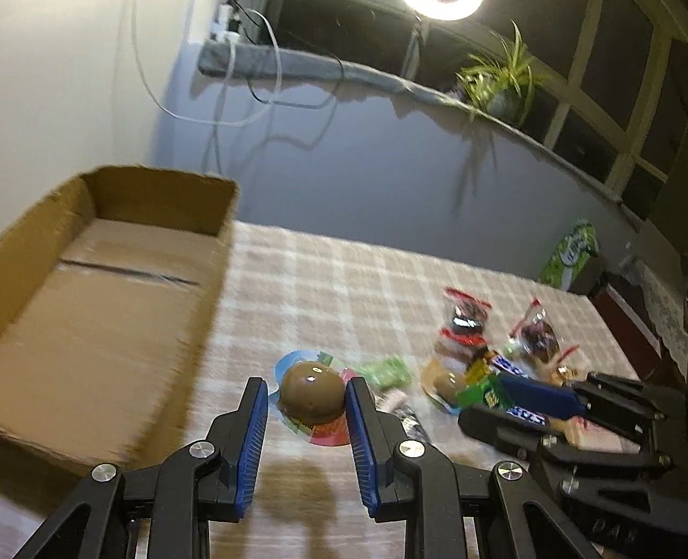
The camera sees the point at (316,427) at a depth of 117 mm.
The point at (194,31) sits 505 mm from the camera.
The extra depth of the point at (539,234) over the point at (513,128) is 196 mm.
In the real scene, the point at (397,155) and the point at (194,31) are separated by 541 mm, point to point.
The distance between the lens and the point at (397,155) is 722 mm.
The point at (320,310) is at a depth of 274 mm.
